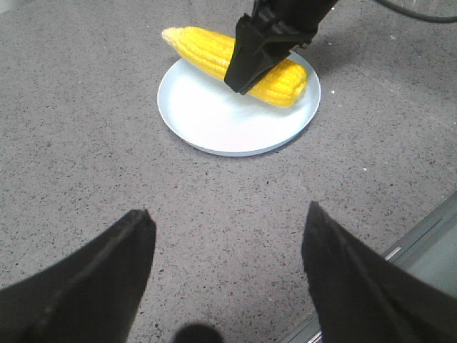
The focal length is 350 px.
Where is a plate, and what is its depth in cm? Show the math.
Location: (223, 121)
Endpoints: (159, 110), (319, 102)
Size in pixels = √((319 − 159)² + (110 − 102)²) = 160 px
Real size ≈ 17.5 cm
Depth = focal length × real size ÷ size in pixels = 350 × 17.5 ÷ 160 = 38.3 cm
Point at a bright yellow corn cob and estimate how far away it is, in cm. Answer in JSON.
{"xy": [208, 49], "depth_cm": 39.3}
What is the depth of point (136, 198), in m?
0.342
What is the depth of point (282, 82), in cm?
35.9
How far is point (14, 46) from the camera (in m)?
0.517
